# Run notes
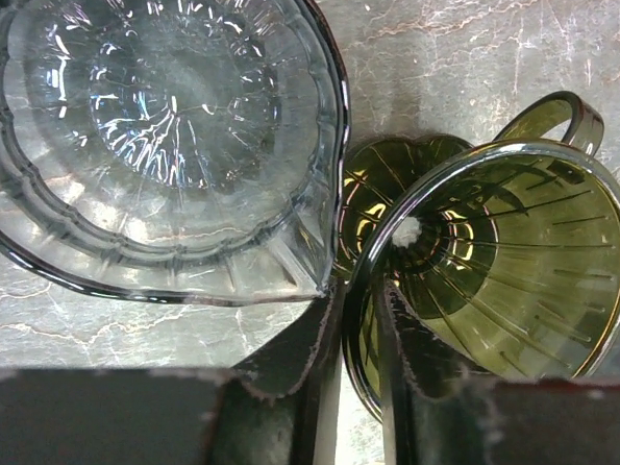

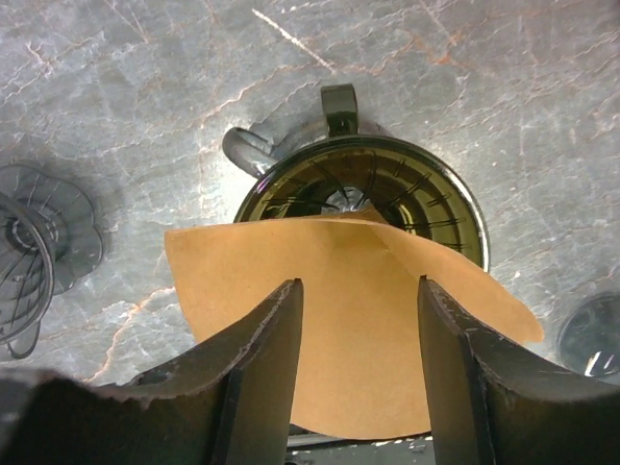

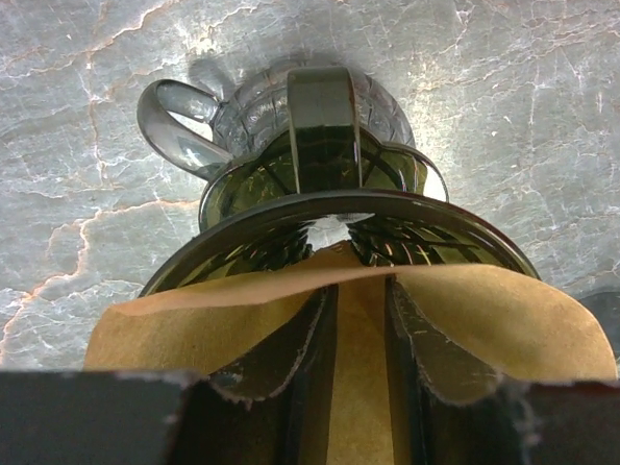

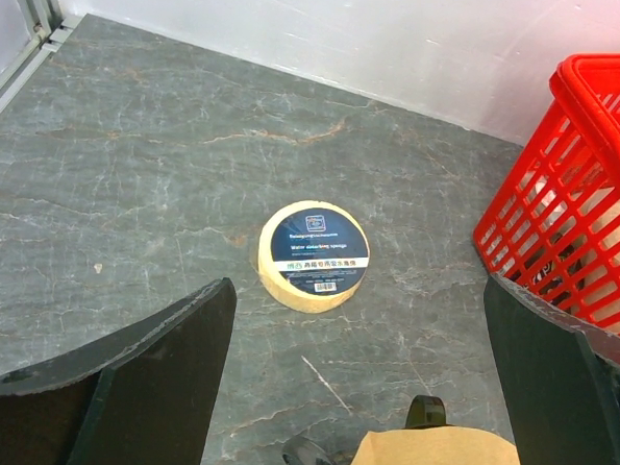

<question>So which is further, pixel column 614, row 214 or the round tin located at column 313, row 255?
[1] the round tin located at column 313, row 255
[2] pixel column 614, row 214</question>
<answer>1</answer>
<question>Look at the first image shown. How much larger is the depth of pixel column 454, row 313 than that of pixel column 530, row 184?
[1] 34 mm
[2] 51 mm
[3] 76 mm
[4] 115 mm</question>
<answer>1</answer>
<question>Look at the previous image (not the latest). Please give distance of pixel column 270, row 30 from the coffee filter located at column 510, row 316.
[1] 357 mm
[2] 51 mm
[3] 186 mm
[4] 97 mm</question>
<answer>3</answer>
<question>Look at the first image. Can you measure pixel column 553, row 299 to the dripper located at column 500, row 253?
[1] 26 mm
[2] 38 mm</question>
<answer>1</answer>
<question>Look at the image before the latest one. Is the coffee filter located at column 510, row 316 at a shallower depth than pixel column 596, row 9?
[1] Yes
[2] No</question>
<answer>1</answer>
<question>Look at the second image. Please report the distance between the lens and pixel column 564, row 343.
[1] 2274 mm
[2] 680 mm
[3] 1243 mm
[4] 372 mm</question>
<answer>4</answer>
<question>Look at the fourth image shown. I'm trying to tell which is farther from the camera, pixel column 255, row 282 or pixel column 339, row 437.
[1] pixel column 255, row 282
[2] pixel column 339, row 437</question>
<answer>1</answer>
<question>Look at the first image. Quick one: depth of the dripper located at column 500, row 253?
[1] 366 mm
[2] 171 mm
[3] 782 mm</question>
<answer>2</answer>
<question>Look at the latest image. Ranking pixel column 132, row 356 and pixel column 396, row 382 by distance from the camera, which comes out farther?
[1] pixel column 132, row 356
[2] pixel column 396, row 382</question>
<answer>2</answer>
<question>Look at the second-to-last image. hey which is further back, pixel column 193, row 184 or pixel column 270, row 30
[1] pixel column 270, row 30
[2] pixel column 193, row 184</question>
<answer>2</answer>
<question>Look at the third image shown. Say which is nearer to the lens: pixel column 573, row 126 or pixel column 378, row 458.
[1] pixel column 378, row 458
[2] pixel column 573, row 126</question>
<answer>1</answer>
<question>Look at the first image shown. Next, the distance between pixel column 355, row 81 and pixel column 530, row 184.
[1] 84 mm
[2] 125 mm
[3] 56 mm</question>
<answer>1</answer>
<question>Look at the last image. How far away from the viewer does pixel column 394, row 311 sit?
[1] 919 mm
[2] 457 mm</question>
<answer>2</answer>
